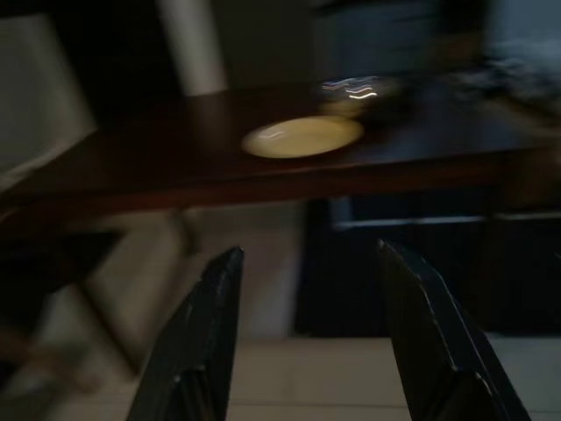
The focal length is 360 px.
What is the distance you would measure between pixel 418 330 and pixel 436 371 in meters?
0.011

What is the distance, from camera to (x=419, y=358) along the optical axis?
0.254ft

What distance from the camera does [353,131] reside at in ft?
2.450

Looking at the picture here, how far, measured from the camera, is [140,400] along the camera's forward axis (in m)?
0.061

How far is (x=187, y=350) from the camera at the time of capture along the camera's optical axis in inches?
2.69

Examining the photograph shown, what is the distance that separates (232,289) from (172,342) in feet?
0.072

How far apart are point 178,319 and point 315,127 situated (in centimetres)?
73.9

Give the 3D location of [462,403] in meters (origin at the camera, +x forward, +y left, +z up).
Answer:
(0.065, -0.033, -0.036)

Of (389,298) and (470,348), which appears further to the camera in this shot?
(389,298)

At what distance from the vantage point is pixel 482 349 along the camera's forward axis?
68 mm

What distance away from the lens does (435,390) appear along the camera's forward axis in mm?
70

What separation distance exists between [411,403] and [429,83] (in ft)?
3.354

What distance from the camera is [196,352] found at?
0.068 m

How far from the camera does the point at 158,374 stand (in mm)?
66

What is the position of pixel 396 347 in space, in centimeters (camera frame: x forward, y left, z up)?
(9.1, -2.9, -3.6)

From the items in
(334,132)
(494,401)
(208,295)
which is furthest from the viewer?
(334,132)

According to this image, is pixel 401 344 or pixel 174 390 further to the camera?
pixel 401 344

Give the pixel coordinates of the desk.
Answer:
(175, 171)
